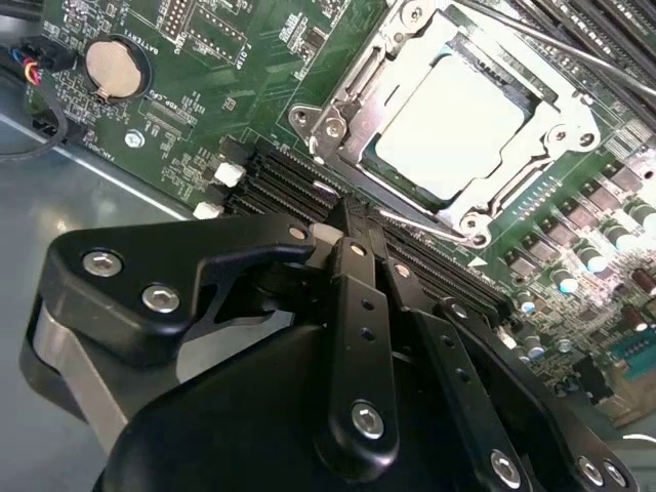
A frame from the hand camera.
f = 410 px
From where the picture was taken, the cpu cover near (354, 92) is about 15 centimetres away.
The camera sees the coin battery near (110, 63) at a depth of 14 centimetres.
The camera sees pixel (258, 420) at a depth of 6 centimetres.
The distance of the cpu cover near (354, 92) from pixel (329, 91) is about 1 centimetre.
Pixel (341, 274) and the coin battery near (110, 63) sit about 12 centimetres from each other.
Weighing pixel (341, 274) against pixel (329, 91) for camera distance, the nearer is pixel (341, 274).
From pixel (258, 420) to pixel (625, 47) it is 16 centimetres.
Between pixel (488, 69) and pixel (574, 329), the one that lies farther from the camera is pixel (574, 329).
